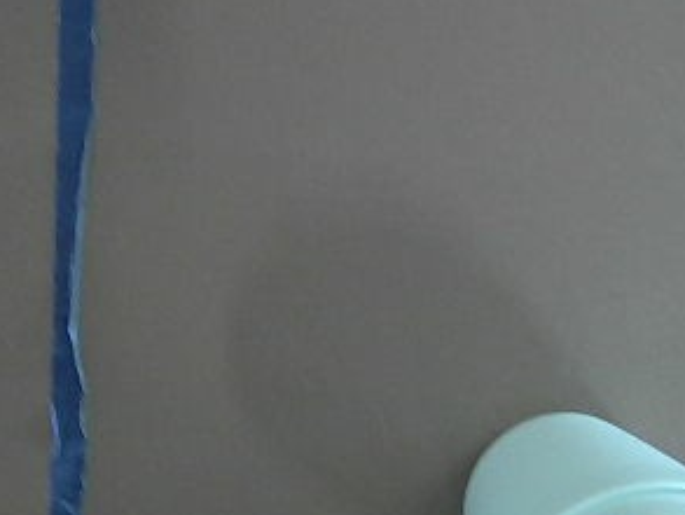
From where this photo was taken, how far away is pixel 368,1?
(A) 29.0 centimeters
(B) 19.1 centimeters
A
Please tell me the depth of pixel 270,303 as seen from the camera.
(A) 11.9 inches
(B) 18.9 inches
A
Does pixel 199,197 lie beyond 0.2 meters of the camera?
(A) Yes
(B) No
A
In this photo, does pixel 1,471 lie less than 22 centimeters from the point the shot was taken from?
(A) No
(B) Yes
A
